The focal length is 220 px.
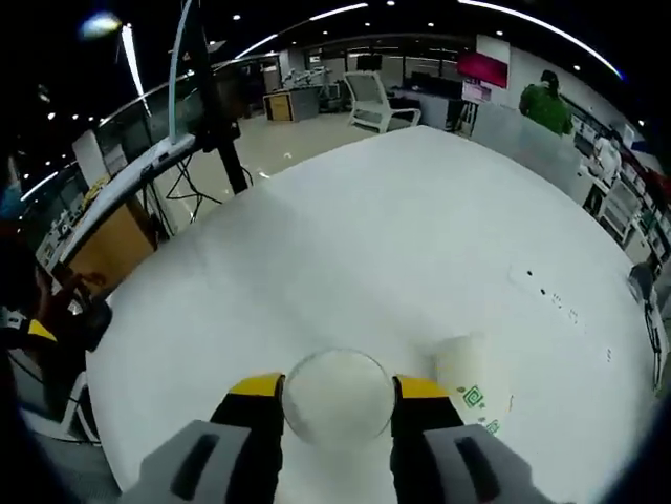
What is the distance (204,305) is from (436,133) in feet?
2.737

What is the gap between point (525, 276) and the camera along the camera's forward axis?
0.218 metres

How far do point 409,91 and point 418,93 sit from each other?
184 mm

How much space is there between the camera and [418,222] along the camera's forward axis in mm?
294

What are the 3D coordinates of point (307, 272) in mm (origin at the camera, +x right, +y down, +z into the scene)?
(-32, 5, 247)

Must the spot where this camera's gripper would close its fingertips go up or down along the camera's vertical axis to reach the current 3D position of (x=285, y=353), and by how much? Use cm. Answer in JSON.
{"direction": "down", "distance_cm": 2.2}

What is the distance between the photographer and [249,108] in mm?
4253

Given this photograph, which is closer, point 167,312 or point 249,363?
point 249,363

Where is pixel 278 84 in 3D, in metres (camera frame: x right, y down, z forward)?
(-1.410, -4.461, 3.826)

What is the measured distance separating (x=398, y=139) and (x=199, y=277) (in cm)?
61.9

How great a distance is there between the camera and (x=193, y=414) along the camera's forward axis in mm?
142

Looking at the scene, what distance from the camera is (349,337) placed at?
19.4 centimetres

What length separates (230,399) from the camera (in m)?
0.073

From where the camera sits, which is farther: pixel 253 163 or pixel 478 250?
pixel 253 163

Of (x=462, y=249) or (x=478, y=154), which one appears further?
(x=478, y=154)

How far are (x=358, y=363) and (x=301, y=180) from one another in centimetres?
37.8

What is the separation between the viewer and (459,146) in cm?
53.9

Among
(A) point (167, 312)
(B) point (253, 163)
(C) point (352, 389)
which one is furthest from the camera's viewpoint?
(B) point (253, 163)

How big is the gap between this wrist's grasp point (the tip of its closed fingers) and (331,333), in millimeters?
72

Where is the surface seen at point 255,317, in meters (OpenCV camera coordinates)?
(-0.084, 0.051, 0.212)

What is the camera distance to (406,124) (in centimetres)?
144.8

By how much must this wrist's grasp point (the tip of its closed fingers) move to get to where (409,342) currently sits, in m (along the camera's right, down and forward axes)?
(0.055, 0.013, 0.058)

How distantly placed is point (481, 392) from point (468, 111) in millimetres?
4574

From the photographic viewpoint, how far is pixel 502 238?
26.5cm

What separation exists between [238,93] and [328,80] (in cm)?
227.5

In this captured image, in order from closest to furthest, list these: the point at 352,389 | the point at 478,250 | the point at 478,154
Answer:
the point at 352,389 → the point at 478,250 → the point at 478,154

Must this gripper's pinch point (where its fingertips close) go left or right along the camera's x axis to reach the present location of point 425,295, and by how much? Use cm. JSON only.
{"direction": "right", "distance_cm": 8.2}
